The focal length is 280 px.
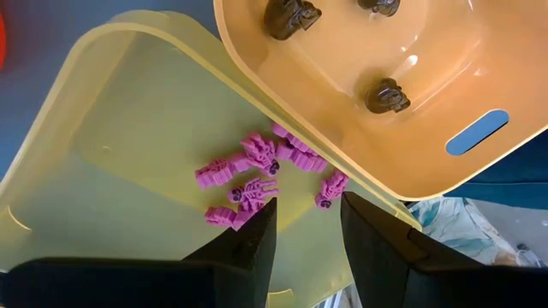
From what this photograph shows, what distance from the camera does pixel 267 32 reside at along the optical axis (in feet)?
0.42

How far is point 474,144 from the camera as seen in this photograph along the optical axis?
0.490 ft

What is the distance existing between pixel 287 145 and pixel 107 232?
11.5cm

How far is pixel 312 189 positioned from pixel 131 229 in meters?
0.13

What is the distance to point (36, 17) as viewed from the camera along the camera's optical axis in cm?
11.8

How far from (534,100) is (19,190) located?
0.24 m

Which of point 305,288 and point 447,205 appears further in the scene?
point 447,205

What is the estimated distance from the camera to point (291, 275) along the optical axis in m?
0.22

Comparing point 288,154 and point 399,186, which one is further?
point 288,154

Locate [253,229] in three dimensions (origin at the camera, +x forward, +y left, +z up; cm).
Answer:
(7.3, 0.6, -1.9)

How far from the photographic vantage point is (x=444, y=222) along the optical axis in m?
1.75

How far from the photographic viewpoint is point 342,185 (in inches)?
8.07

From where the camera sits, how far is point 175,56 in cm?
13.8

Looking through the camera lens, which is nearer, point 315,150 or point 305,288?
point 315,150

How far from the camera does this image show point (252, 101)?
0.09 meters

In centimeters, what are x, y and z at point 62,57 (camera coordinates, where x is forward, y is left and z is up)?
(12.9, 10.1, 4.6)

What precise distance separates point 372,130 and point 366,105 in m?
0.02
